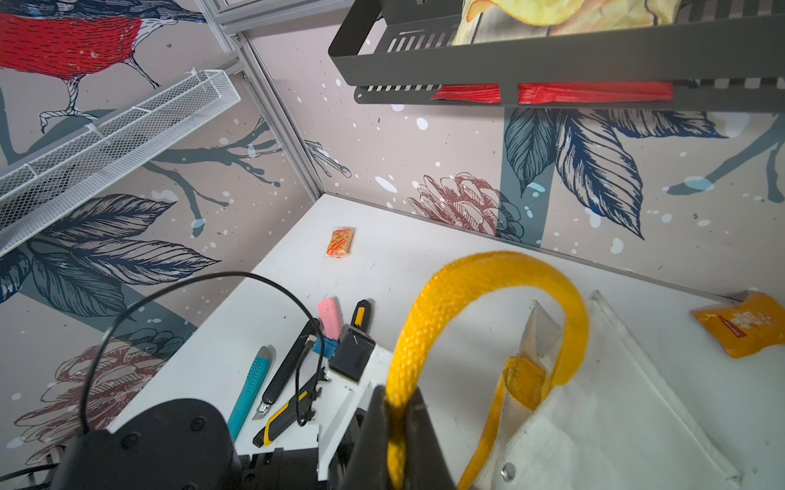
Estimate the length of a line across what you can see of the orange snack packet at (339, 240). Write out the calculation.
Real span ~ 7.5 cm
Edge pixels: (336, 257), (342, 227)
Apparent span = sqrt((342 - 336)**2 + (257 - 227)**2) = 31 px
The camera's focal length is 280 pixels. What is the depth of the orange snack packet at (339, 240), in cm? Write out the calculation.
Depth = focal length * real span / apparent span = 280 * 7.5 / 31 = 67.7 cm
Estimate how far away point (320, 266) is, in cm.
63.5
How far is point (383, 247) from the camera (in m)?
0.624
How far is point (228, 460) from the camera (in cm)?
13.3
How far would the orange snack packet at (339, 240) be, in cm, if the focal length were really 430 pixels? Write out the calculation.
Depth = focal length * real span / apparent span = 430 * 7.5 / 31 = 104.0 cm
